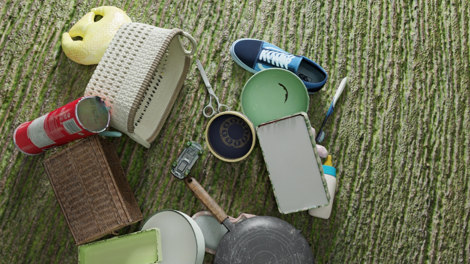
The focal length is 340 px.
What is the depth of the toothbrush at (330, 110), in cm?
83.1
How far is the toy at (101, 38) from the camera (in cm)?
76.6
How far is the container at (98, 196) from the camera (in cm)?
67.9
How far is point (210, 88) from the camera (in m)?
0.79
